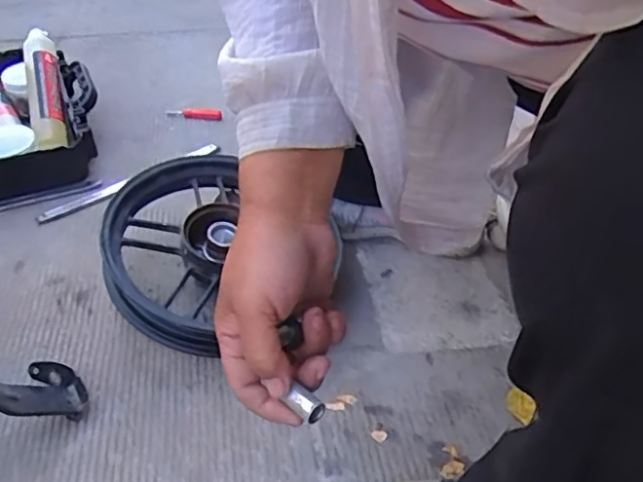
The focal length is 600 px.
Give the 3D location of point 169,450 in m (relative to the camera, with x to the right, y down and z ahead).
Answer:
(-0.142, 0.195, 0.534)

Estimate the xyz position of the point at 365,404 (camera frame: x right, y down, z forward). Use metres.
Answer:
(0.043, 0.163, 0.588)

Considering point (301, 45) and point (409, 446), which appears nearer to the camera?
point (301, 45)

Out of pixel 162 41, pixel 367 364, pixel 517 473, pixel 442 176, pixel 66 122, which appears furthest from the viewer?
pixel 162 41

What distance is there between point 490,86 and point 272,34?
0.21 metres

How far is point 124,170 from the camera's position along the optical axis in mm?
904

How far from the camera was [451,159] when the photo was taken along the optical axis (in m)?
0.51

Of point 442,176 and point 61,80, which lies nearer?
point 442,176

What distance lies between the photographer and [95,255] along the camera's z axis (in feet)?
2.42

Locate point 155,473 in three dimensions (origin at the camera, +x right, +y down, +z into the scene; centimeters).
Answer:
(-15.0, 21.1, 51.6)

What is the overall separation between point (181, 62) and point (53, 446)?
92.6 cm

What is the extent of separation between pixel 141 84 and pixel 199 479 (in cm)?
86.3

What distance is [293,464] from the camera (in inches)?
20.82

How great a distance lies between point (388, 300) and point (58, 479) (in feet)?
1.28

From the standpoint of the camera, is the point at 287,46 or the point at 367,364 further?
the point at 367,364

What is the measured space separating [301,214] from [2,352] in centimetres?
43.8

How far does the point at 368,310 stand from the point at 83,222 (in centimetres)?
41.1

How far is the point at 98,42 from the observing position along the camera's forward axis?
1.22 metres

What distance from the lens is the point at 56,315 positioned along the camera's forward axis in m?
0.66

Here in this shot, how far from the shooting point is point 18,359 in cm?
60.6

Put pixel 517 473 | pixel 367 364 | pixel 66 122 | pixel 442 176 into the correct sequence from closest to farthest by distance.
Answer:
pixel 517 473, pixel 442 176, pixel 367 364, pixel 66 122

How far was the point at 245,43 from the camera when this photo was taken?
0.39m

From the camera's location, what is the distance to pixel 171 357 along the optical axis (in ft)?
2.02
